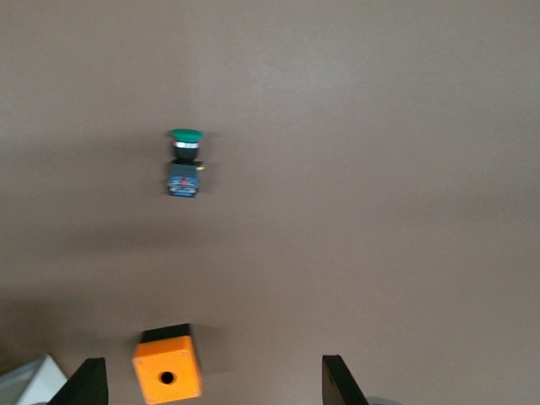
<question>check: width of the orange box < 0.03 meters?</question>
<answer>no</answer>
